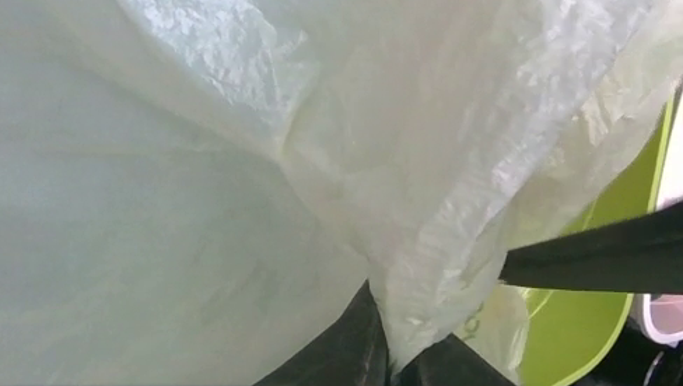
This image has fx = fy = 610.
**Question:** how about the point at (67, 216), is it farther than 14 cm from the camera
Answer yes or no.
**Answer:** Yes

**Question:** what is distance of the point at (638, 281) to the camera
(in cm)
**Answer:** Around 13.9 cm

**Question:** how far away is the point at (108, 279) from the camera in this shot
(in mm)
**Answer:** Around 267 mm

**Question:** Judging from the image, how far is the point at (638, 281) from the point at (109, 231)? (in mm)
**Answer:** Around 210 mm

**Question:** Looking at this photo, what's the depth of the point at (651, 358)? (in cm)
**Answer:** Around 53.9 cm

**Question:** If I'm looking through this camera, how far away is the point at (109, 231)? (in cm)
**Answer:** Around 26.5 cm

